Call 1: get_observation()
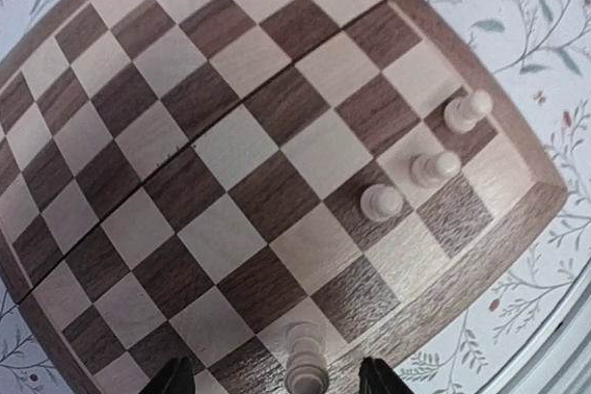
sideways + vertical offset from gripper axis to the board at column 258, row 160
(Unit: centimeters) 0.8 cm to the left and 3.4 cm up, then it's aligned.
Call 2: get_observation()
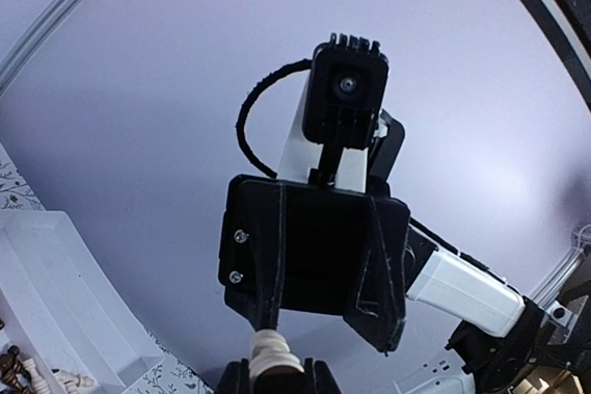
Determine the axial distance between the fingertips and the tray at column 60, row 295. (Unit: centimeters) Estimated 23.4 cm.
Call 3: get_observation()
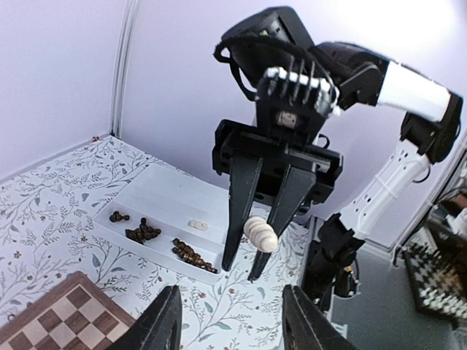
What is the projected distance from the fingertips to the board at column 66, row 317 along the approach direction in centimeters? 8.0 cm from the fingertips.
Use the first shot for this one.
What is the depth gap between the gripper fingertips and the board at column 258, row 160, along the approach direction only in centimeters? 8.7 cm or so.
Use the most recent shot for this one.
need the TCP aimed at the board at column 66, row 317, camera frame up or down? In the picture, down.
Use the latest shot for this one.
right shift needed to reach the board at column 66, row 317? No.
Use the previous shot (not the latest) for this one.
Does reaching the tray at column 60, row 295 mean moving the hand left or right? Left, judging by the image.
